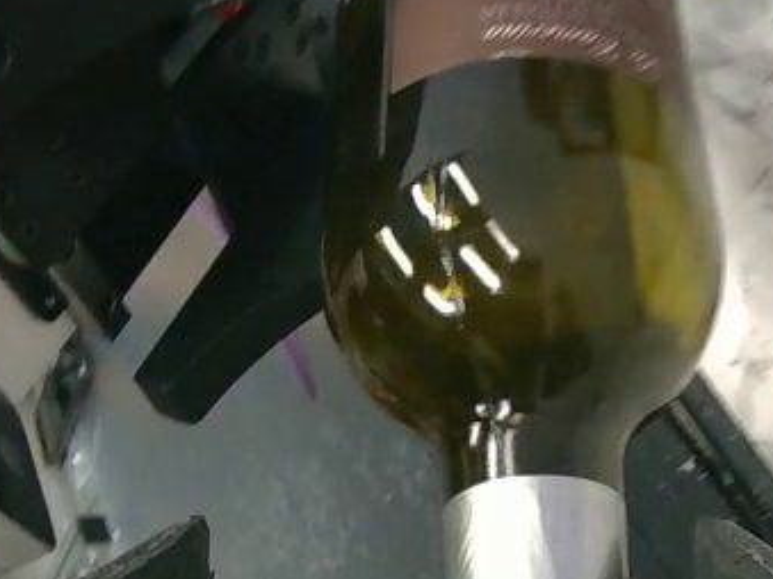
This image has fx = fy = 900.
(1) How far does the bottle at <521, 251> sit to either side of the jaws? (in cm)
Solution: Around 1.1 centimetres right.
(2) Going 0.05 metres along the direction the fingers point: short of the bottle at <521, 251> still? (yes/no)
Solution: no
